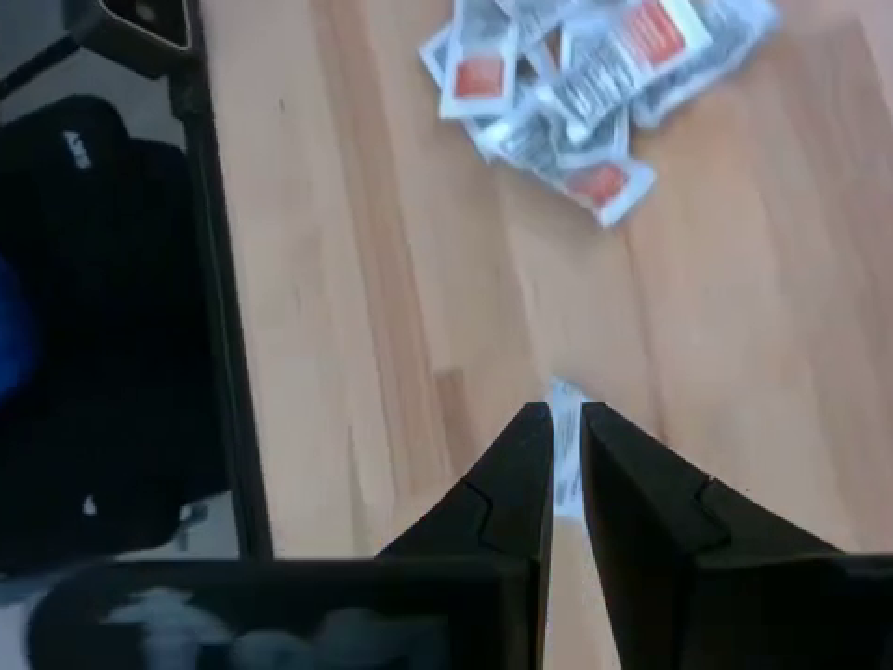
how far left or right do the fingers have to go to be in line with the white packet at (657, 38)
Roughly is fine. Right by 4 cm
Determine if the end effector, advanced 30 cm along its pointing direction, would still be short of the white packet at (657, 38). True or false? False
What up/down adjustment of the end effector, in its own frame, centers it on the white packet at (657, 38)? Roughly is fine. Up by 8 cm
